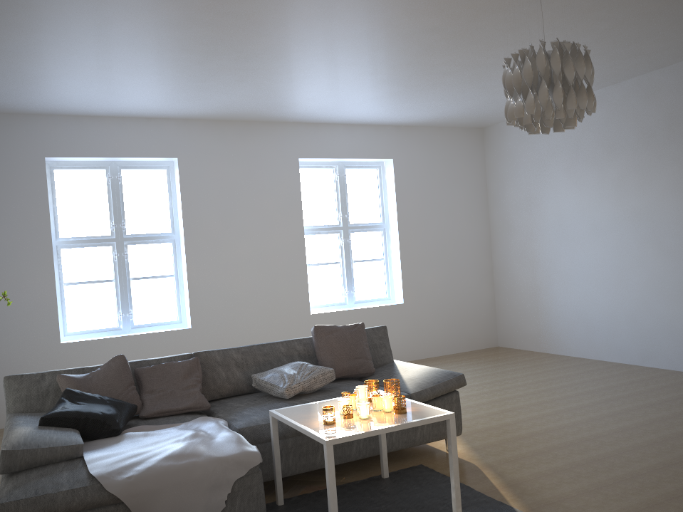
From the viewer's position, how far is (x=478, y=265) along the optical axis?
26.1 feet

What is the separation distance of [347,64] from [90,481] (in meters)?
3.57

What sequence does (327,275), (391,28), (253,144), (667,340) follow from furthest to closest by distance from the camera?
(327,275)
(253,144)
(667,340)
(391,28)

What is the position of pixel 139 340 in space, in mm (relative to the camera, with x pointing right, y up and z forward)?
(-1953, -815, 6113)

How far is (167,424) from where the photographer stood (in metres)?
3.40

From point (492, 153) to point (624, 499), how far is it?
5.52m

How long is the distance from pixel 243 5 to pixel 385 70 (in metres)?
1.78

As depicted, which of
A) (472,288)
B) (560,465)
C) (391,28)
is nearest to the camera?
(560,465)

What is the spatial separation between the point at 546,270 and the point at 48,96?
5.37 m

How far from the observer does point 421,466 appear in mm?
3730

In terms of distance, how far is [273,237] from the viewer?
676cm

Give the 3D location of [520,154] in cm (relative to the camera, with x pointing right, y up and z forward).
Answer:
(212, 120, 750)

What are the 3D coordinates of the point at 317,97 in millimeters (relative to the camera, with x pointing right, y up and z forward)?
(-219, 1477, 5940)

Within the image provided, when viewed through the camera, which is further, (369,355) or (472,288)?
(472,288)

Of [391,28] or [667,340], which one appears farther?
[667,340]

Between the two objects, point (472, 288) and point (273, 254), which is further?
point (472, 288)

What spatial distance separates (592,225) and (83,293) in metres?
5.20

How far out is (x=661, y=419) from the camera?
433cm

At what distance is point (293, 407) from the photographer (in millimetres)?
3333

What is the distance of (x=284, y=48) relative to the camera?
4.52m

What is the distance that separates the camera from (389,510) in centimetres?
311

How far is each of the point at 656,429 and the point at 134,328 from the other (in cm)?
470

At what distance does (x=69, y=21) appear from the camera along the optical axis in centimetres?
377
